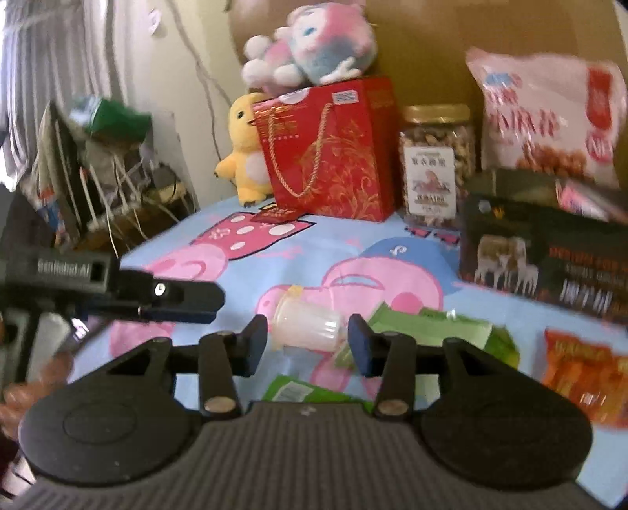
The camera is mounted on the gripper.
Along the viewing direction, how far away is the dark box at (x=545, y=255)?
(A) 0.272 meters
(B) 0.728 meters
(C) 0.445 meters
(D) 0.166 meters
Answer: D
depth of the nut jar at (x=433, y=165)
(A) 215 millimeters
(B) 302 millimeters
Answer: B
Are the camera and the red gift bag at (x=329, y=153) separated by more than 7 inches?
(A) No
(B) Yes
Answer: B
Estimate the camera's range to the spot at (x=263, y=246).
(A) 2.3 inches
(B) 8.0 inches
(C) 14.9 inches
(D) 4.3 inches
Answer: C
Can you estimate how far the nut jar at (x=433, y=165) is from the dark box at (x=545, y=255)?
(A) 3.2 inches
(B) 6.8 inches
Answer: B
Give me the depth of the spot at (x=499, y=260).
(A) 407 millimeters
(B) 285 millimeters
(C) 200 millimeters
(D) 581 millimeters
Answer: C
